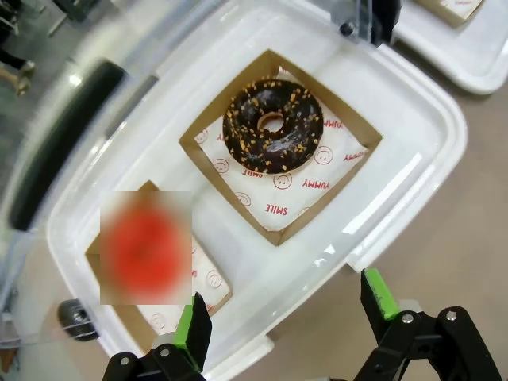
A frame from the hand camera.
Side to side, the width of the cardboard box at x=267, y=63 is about 0.149 m.
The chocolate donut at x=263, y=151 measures 0.091 m across.
